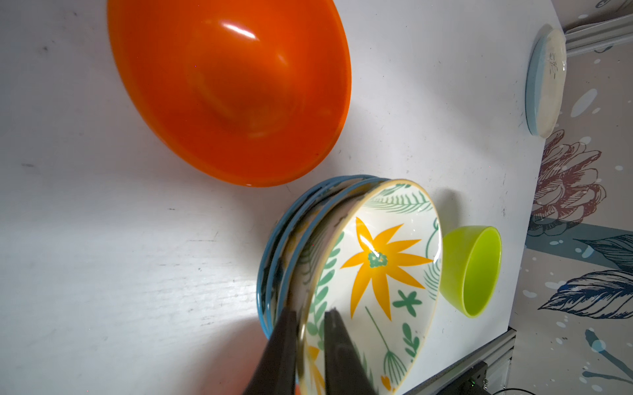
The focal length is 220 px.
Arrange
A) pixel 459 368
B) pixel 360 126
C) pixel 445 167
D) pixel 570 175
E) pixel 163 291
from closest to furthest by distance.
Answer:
1. pixel 163 291
2. pixel 360 126
3. pixel 445 167
4. pixel 459 368
5. pixel 570 175

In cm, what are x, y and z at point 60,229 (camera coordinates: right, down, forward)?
(-13.1, 1.8, 11.5)

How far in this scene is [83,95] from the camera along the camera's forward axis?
0.11 m

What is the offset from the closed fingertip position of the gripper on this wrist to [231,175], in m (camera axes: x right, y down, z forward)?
(-0.038, -0.058, 0.008)

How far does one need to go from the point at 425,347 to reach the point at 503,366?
45.2 cm

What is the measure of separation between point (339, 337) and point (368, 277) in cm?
10.2

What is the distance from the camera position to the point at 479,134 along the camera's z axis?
1.174 ft

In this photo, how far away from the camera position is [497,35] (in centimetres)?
35.5

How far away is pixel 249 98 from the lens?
0.474ft

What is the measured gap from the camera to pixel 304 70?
0.14m

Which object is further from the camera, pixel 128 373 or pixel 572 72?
pixel 572 72

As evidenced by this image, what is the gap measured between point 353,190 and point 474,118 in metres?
0.34

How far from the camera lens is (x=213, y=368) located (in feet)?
0.55

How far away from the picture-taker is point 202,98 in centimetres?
13.2

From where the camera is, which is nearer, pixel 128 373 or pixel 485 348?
pixel 128 373

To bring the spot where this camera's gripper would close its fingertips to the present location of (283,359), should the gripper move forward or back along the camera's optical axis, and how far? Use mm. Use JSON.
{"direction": "back", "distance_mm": 28}

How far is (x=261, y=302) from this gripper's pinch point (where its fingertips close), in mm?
30

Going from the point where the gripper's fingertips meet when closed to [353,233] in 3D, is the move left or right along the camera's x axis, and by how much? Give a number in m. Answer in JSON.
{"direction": "right", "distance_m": 0.030}

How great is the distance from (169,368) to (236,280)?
0.07 metres

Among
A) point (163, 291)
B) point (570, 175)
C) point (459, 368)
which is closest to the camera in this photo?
point (163, 291)

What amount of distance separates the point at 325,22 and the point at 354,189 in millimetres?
89

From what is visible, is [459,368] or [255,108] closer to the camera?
[255,108]

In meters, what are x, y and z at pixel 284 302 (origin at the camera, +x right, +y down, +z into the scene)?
(-0.012, 0.043, 0.094)

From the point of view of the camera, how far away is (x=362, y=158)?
224mm

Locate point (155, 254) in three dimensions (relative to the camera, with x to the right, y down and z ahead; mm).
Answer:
(-98, 36, 139)

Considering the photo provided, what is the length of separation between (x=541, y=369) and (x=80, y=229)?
0.94 metres

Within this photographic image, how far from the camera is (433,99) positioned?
0.914 feet
